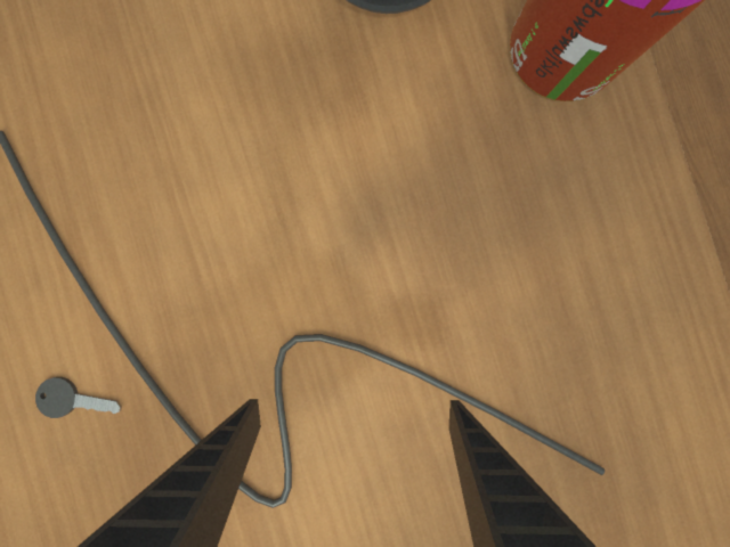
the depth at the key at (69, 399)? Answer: 25.2 cm
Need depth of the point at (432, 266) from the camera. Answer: 25.1 cm
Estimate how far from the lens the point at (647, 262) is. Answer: 24.7 cm
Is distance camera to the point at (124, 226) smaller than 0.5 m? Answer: Yes
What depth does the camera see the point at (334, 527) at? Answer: 24.9 cm
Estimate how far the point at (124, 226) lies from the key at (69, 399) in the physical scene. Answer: 10.9 cm
